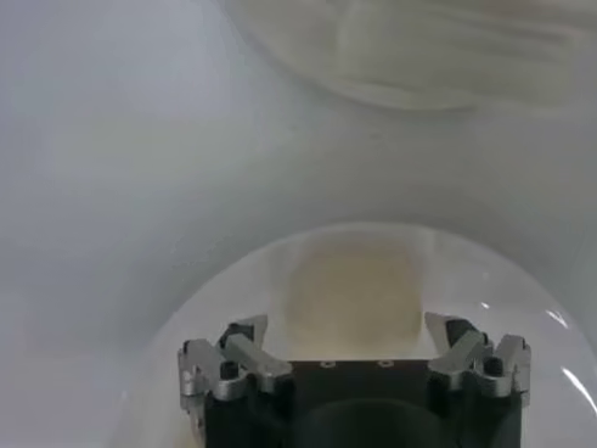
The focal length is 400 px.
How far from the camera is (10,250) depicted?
256mm

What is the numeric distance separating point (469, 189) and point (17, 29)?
0.988ft

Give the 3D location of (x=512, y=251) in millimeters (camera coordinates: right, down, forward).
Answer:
(143, 18, 256)

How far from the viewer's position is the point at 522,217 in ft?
0.843

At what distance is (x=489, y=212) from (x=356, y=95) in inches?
4.58

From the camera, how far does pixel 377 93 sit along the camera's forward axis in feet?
0.846

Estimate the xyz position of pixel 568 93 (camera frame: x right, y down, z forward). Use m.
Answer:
(0.184, -0.089, 0.260)

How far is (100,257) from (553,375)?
0.960ft

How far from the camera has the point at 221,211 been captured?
25.6cm

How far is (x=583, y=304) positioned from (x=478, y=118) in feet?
0.476

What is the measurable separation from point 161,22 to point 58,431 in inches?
10.24

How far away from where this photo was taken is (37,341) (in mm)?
254

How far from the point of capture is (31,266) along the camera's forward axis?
10.05 inches

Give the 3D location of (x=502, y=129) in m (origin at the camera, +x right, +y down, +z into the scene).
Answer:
(0.137, -0.063, 0.259)

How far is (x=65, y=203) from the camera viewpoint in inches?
10.10

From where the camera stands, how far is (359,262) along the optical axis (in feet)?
0.802

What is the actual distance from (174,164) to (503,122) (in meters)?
0.217

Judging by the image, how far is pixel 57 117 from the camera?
258mm
